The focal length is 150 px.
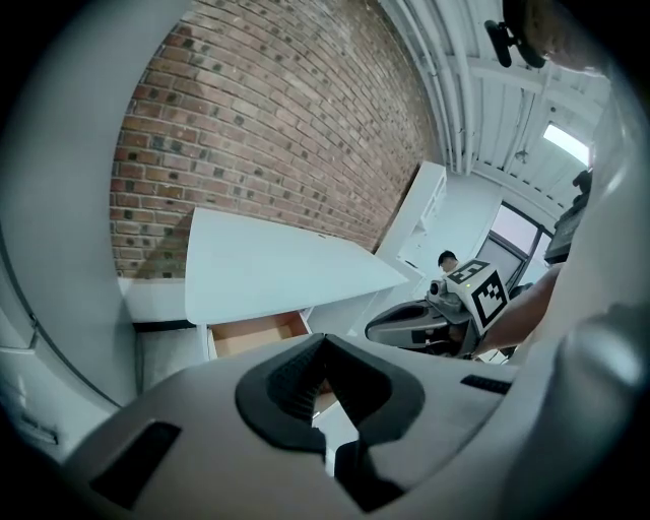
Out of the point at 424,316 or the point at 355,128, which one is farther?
the point at 355,128

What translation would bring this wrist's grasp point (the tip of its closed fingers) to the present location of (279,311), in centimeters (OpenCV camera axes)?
(-9.7, 4.9, 18.9)

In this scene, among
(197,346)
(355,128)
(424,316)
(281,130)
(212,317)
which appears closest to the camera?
(424,316)

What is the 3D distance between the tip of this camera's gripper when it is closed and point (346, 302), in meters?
0.908

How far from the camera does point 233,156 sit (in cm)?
53.2

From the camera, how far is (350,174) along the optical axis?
3.281 ft

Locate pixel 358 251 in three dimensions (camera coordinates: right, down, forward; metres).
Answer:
(0.259, -0.073, 1.130)

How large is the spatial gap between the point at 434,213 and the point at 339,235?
168.5cm

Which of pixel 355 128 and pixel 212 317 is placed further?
pixel 355 128

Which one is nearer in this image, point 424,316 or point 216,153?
point 424,316

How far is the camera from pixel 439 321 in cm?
15.3

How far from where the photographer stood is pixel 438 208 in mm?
1973

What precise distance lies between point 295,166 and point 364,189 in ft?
2.165

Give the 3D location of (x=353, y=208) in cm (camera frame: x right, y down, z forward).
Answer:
(25.4, -43.9, 122.9)

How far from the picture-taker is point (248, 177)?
0.625 m

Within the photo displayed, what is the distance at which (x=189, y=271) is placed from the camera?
25.4 centimetres

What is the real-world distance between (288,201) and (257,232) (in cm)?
31.9

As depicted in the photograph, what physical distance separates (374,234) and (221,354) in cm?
168.9

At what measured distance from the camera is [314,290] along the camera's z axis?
0.416 meters

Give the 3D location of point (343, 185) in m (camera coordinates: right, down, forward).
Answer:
(0.145, -0.541, 1.022)

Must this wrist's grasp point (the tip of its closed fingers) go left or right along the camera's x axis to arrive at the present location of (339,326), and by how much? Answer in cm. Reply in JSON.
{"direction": "right", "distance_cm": 10.5}

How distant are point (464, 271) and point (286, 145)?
848mm

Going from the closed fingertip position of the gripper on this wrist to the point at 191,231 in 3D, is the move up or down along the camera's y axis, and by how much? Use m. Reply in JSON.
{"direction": "up", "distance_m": 0.145}

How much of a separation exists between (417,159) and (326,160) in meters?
1.402

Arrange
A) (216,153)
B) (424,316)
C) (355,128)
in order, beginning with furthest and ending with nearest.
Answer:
(355,128), (216,153), (424,316)

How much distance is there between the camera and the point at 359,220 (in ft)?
4.489

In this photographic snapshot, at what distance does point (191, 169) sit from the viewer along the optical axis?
1.476 feet
